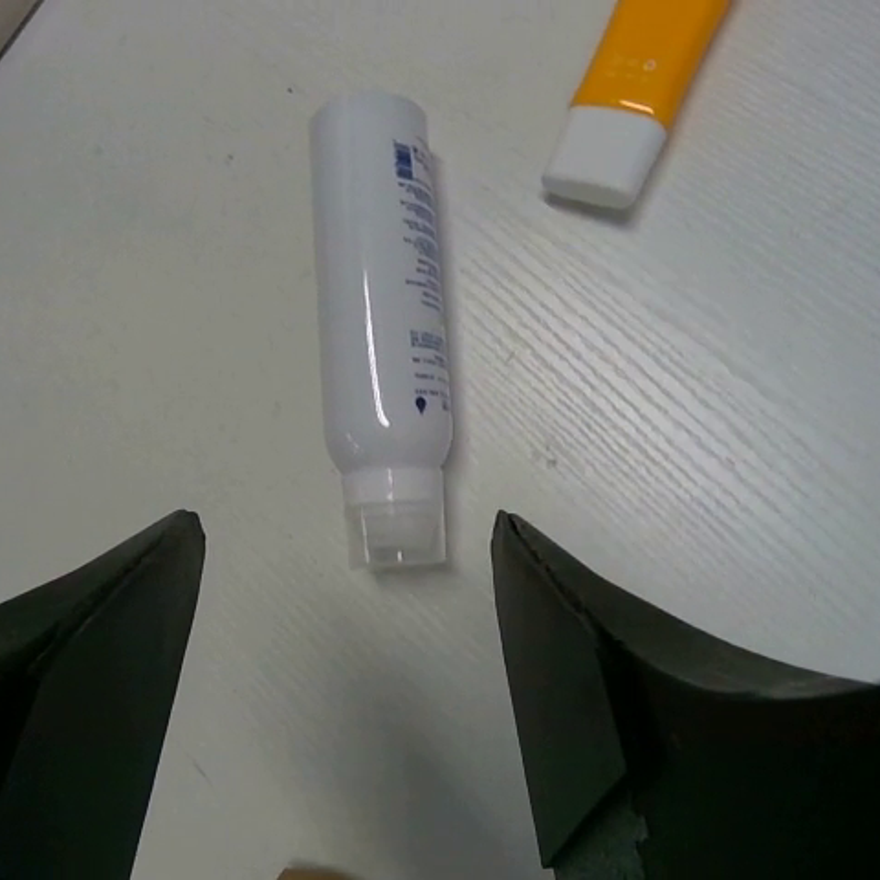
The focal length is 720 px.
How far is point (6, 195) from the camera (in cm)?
34.3
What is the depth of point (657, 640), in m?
0.08
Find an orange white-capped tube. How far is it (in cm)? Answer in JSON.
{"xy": [635, 87], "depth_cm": 23.8}
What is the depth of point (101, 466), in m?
0.31
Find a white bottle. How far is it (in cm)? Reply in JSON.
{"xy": [382, 310], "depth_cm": 23.3}
